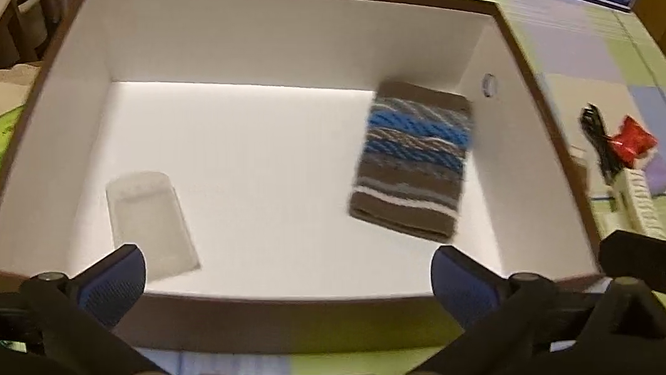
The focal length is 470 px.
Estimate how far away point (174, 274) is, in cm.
31.4
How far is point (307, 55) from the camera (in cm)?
40.1
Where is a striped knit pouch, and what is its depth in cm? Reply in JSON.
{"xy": [417, 159], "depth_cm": 36.8}
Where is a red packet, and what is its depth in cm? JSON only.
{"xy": [630, 138], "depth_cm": 41.0}
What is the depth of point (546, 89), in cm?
47.7
